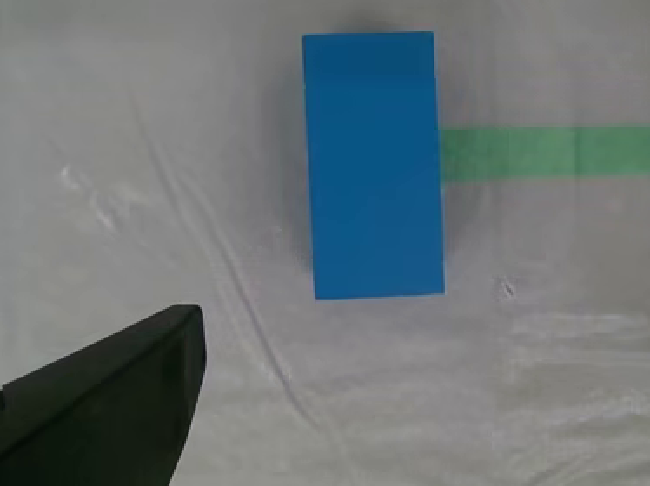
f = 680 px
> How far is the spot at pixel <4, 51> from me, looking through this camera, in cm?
Approximately 23.9cm.
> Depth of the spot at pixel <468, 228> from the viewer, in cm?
Approximately 23.9cm.
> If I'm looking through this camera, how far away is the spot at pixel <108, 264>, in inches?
Approximately 9.6in.
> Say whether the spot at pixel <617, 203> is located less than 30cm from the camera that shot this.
Yes.
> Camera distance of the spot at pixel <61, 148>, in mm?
Approximately 241mm.
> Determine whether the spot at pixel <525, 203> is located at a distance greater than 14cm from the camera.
Yes.
